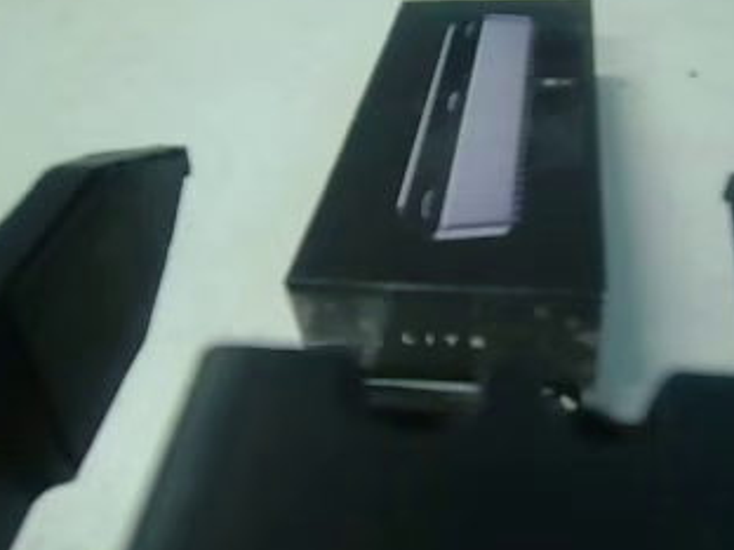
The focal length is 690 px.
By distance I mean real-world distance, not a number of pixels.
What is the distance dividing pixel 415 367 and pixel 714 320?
0.239ft

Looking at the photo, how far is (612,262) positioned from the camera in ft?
0.535

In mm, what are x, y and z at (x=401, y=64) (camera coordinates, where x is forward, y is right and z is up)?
(170, 8, 52)

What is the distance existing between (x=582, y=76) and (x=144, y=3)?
0.585 feet

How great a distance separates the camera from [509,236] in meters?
0.123

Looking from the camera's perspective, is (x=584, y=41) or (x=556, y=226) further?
(x=584, y=41)

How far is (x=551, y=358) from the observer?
122 mm

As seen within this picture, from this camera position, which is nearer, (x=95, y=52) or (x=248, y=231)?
(x=248, y=231)

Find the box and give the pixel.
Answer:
[462,193]

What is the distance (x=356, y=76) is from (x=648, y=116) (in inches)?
3.57

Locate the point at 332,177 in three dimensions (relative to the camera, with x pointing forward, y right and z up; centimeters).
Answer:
(14.2, -0.7, 2.0)

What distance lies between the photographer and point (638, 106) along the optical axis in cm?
19.0

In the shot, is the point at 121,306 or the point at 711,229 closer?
the point at 121,306

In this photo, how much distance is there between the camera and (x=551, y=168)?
0.437 feet

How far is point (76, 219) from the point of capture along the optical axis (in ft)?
0.297

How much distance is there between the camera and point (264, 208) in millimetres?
195

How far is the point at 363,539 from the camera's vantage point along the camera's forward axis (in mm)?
47

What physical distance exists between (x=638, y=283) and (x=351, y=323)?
0.246 feet
